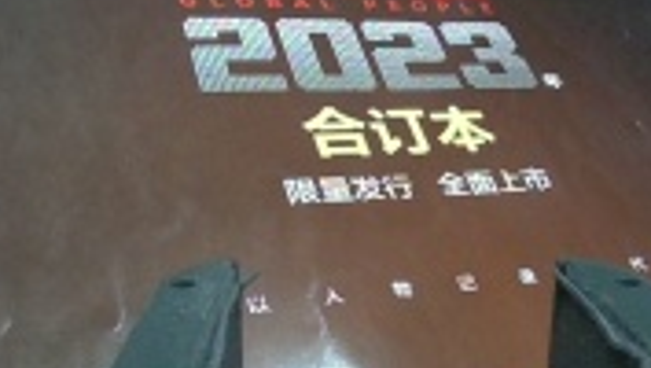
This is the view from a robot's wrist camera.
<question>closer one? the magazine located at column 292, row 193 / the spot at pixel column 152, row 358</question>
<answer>The spot at pixel column 152, row 358 is closer to the camera.</answer>
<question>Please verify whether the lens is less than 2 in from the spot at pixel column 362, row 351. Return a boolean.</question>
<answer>false</answer>
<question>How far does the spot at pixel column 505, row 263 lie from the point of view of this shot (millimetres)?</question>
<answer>About 148 mm from the camera.</answer>
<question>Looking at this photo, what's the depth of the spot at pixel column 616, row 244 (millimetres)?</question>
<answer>The camera is 158 mm from the spot at pixel column 616, row 244.</answer>
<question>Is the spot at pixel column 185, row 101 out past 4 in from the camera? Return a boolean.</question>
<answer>true</answer>
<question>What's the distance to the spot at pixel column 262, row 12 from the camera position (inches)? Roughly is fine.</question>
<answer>Around 7 in.</answer>
